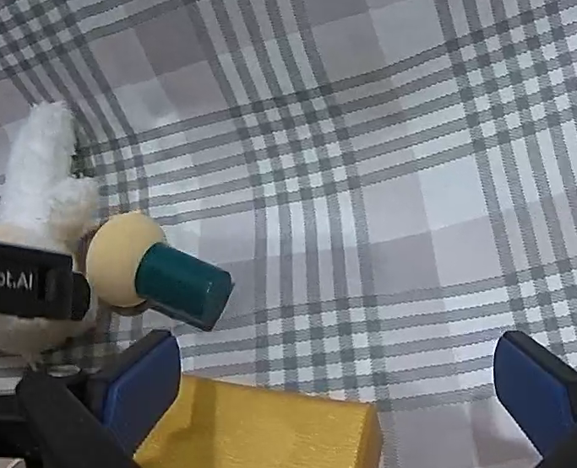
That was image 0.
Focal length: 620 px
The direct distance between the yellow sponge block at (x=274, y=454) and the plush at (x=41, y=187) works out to 5.7 inches.
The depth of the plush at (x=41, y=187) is 9.7 inches.
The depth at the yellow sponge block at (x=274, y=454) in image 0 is 6.8 inches.
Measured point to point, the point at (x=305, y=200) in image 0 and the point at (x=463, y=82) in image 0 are 3.2 inches apart.
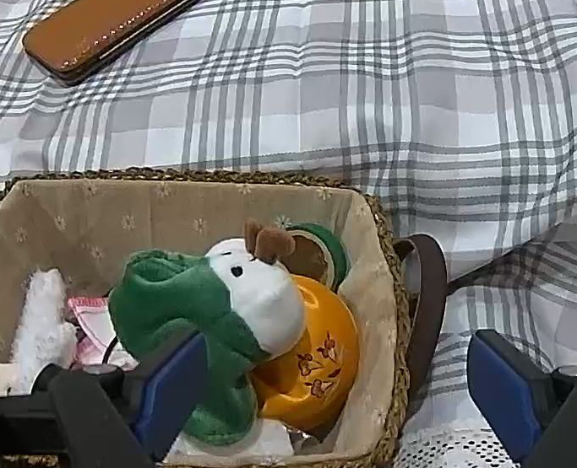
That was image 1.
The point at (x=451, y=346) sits 12.9 inches from the camera.
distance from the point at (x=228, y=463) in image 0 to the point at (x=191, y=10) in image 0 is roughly 6.5 inches
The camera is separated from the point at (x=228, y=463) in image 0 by 6.9 inches.
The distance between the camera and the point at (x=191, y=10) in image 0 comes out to 9.2 inches.
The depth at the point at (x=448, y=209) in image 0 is 9.4 inches.
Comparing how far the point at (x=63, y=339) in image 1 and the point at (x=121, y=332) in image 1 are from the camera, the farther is the point at (x=63, y=339) in image 1.
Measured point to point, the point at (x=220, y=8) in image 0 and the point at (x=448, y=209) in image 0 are 4.6 inches apart.
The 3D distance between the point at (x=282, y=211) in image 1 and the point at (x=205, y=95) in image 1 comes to 3.4 inches.
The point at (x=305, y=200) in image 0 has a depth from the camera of 10.4 inches.
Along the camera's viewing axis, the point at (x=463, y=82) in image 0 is 9.2 inches out.
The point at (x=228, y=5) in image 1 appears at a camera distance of 17.6 inches.
